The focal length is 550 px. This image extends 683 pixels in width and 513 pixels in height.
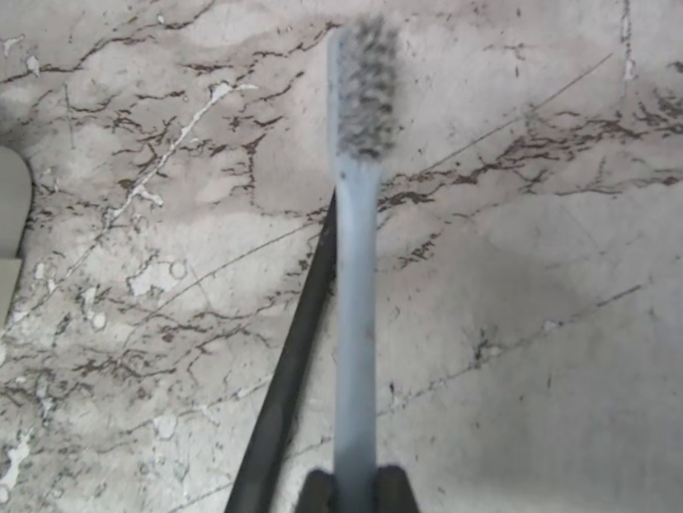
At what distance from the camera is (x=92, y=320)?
17.3 cm

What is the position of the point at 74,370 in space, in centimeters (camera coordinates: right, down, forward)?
(-8.0, 3.1, 17.4)

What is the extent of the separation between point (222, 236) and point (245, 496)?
6.5cm

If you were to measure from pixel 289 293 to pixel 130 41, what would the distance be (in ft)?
0.305

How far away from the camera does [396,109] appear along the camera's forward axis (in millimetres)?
151

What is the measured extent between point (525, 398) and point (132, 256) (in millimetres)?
118

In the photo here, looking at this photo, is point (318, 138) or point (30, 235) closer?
point (318, 138)

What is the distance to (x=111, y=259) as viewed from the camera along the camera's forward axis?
0.172m

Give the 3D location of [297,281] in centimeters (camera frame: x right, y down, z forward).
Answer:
(-1.2, 0.6, 15.7)

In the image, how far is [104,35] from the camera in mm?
177

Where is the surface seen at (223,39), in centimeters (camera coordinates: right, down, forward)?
(-3.7, -6.3, 16.6)

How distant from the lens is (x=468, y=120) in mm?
146

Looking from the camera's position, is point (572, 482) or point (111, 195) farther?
point (111, 195)

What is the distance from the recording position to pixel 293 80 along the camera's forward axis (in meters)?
0.160

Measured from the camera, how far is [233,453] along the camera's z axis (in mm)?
160

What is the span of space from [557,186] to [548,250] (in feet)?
0.051

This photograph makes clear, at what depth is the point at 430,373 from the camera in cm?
14.7

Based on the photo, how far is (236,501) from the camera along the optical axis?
0.153 m

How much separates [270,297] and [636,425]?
0.318 feet

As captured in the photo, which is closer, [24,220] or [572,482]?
[572,482]

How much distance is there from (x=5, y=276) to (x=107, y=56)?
71 mm
